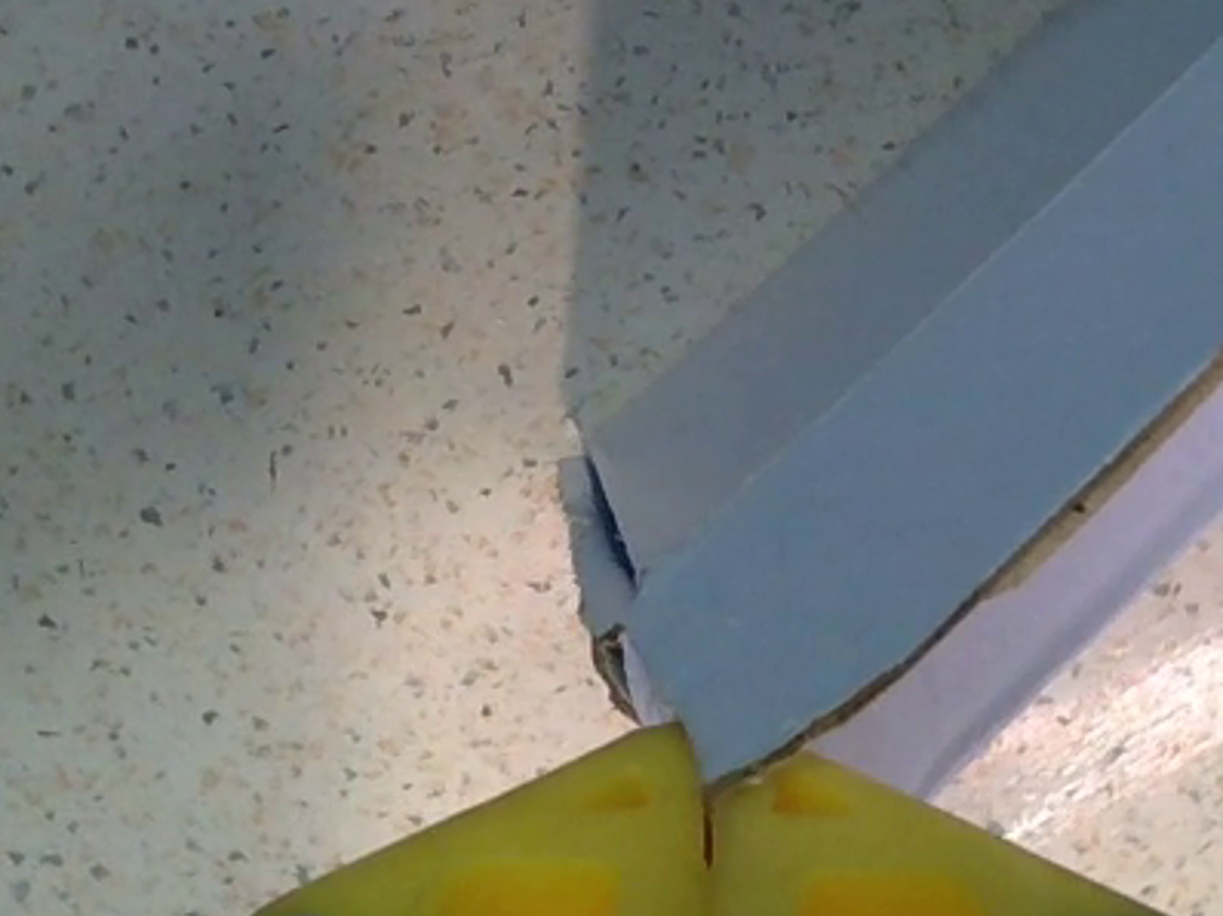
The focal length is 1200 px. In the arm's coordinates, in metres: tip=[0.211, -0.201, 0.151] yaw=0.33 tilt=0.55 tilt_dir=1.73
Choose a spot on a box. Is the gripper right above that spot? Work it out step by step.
Box: at (1095, 305)
Spot straight below the gripper: (641, 587)
Offset right in the image ≈ 0.034 m
Offset up in the image ≈ 0.039 m
Image right, in the arm's axes = (cos(yaw), sin(yaw)) = (cos(0.33), sin(0.33)) = (0.946, 0.324)
Image up, in the arm's axes = (-sin(yaw), cos(yaw)) = (-0.324, 0.946)
Move = offset right × image right + offset up × image up = 0.034 × (0.946, 0.324) + 0.039 × (-0.324, 0.946) = (0.020, 0.048) m
Target = tip + move = (0.211, -0.201) + (0.020, 0.048) = (0.231, -0.153) m
Distance to move = √(0.020² + 0.048²) = 0.052 m
Lined up (within 0.02 m)? 0.052 ≥ 0.02, so no
